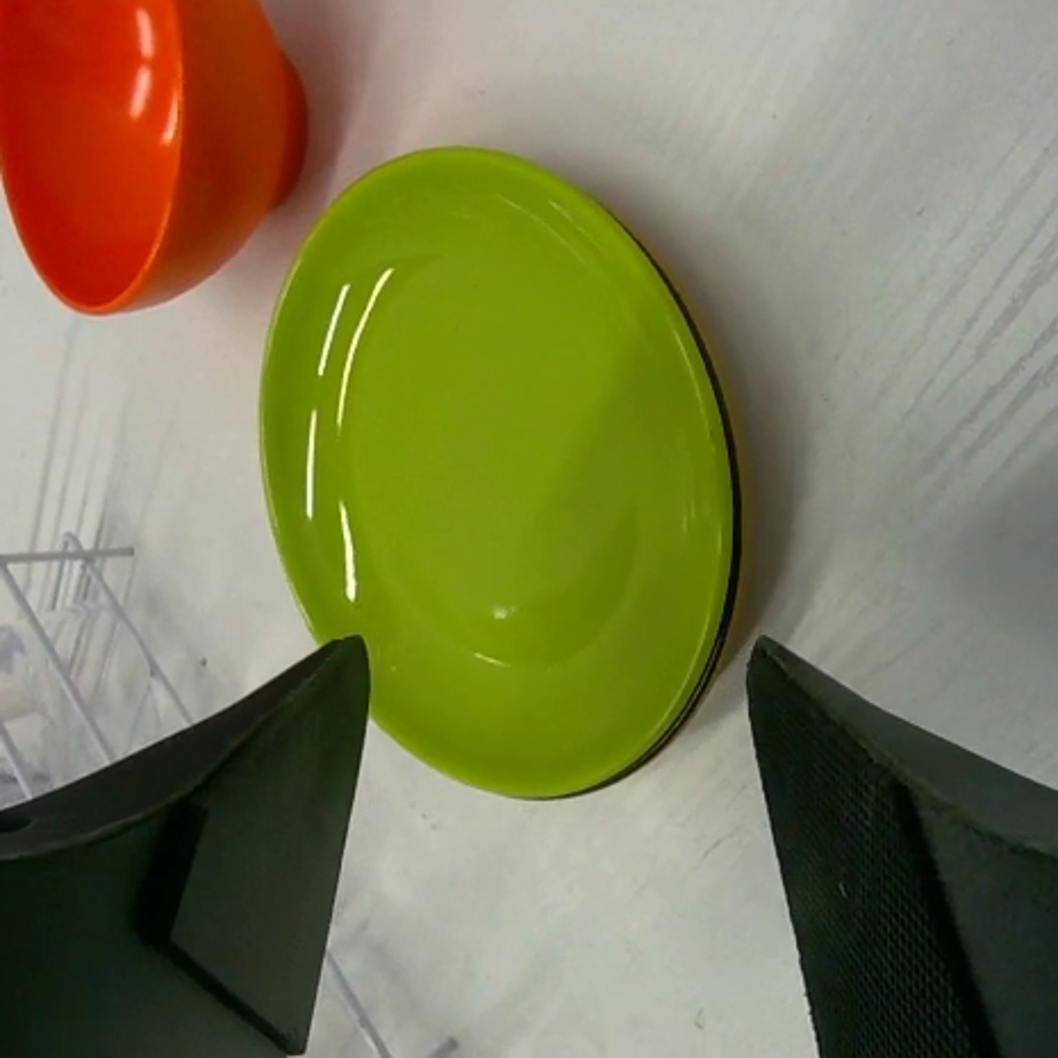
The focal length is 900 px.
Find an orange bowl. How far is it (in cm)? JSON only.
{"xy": [144, 85], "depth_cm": 26.1}
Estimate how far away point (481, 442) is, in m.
0.222
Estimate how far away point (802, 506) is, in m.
0.177
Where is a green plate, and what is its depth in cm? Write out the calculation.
Position in the image: (499, 456)
Edges: (453, 150), (545, 794)
Size in the image = sqrt((545 - 453)^2 + (794 - 150)^2) = 651 px
Physical size ≈ 14.4 cm
Distance from the camera = focal length * physical size / size in the image = 900 * 14.4 / 651 = 19.9 cm
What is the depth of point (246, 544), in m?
0.313
